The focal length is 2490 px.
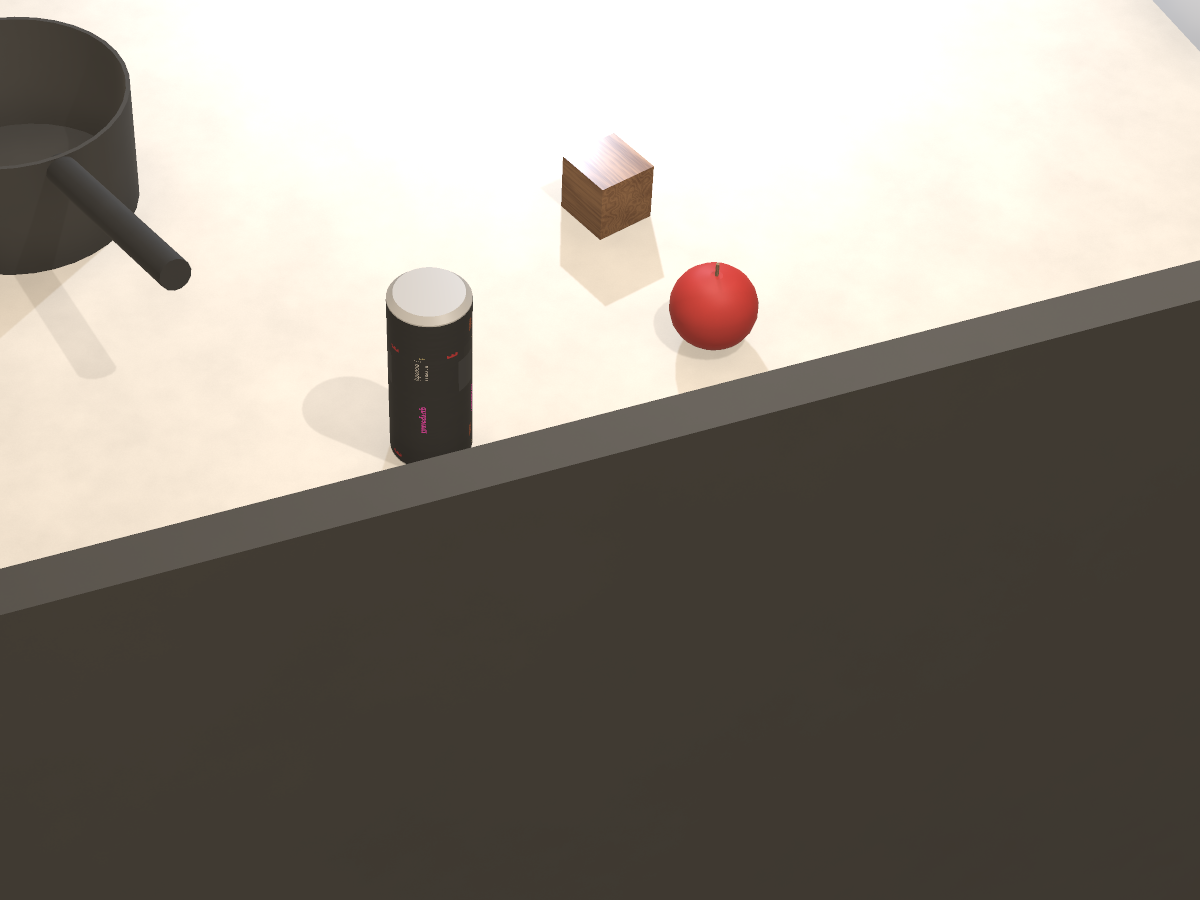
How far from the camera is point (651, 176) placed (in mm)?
1753

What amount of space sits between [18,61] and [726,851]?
3.124ft

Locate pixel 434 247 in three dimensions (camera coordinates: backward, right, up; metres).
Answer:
(-1.747, -0.116, 0.142)

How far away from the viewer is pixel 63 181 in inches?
64.40

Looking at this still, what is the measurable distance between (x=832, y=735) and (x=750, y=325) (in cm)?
63.9

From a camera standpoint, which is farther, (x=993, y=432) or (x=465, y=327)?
(x=465, y=327)

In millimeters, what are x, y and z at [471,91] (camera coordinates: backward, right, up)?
(-1873, -97, 270)

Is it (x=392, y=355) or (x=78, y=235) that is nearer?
(x=392, y=355)

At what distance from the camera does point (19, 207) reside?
166.7 cm

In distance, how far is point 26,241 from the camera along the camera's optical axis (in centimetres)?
169.0

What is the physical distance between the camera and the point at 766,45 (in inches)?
75.91

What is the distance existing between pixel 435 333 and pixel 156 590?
0.68 metres

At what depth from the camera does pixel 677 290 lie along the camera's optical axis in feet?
5.45

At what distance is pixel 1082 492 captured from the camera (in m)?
1.00

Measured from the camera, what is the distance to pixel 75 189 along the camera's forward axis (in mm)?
1624

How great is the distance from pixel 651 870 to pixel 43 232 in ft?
2.63
